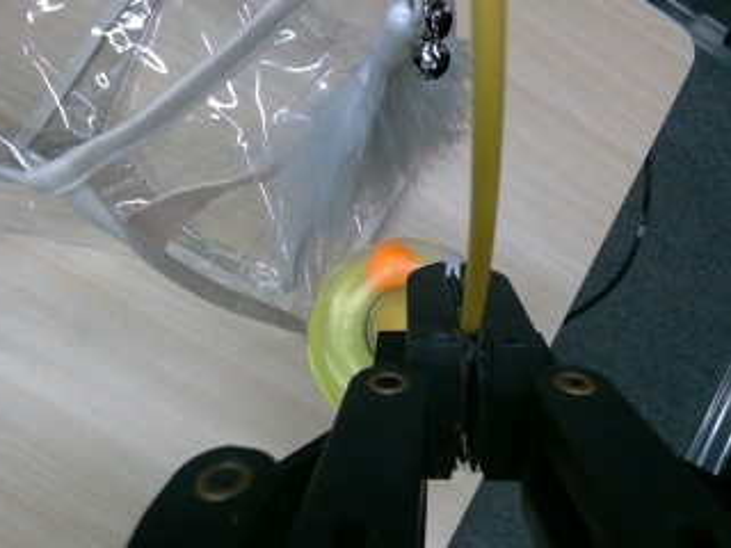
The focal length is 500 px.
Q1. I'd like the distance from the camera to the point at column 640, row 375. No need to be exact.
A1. About 99 centimetres.

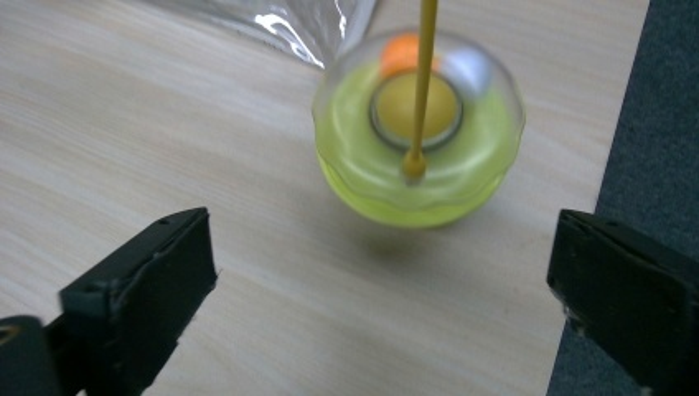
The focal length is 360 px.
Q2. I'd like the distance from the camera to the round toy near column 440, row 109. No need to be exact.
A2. About 16 centimetres.

